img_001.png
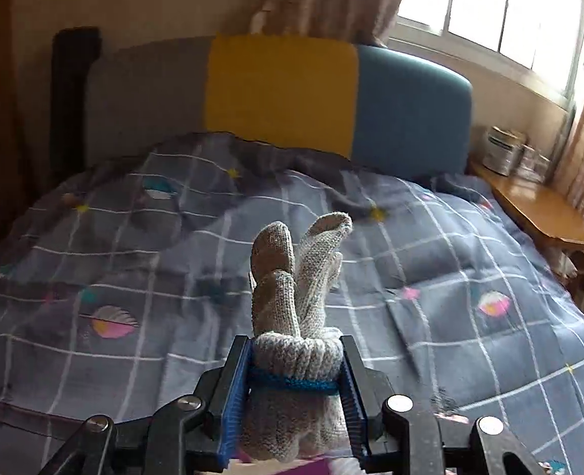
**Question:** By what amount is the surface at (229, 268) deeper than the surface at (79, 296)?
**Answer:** 10.6 cm

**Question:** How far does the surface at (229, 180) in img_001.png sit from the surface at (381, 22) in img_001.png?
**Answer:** 63.9 cm

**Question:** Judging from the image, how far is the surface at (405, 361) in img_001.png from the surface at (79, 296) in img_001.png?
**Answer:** 45.9 cm

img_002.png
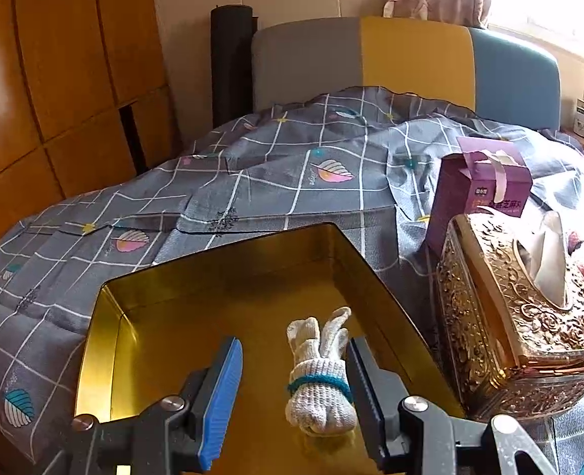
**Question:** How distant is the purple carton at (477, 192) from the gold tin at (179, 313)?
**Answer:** 34.8 cm

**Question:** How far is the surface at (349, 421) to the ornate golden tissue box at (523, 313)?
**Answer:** 13.6 cm

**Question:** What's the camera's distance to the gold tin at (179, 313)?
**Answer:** 32.7 cm

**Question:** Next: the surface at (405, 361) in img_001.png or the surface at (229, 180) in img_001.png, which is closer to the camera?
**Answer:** The surface at (405, 361) in img_001.png

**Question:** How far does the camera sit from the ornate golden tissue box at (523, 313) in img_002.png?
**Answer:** 15.1 cm

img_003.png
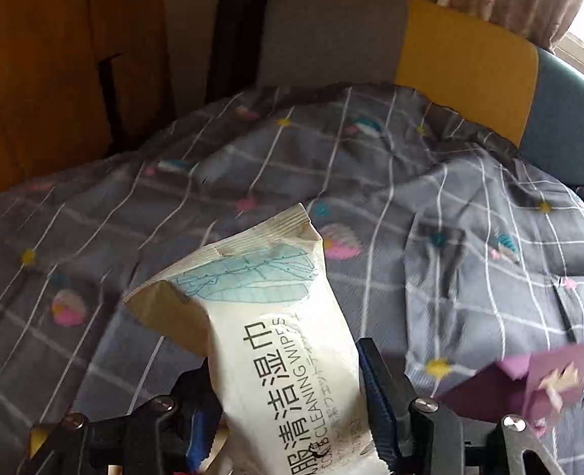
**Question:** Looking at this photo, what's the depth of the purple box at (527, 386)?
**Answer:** 14.8 cm

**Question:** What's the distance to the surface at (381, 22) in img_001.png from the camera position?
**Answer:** 71.9 cm

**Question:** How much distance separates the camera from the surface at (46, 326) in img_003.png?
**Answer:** 29.6 cm

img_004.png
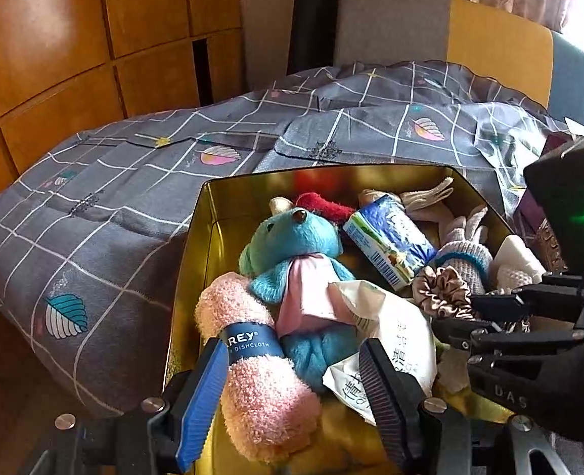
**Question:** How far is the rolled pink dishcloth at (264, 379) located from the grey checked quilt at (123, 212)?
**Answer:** 30.9 cm

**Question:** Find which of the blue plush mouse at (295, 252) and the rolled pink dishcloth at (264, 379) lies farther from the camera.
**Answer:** The blue plush mouse

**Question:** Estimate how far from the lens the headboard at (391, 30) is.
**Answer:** 83.0 cm

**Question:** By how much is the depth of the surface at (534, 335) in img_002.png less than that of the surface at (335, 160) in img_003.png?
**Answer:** 37.8 cm

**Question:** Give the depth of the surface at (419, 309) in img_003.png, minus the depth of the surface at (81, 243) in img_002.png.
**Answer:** -13.4 cm

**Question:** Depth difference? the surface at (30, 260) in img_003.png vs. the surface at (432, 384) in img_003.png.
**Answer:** 8.9 cm

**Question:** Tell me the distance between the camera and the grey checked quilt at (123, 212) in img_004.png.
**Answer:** 35.9 cm

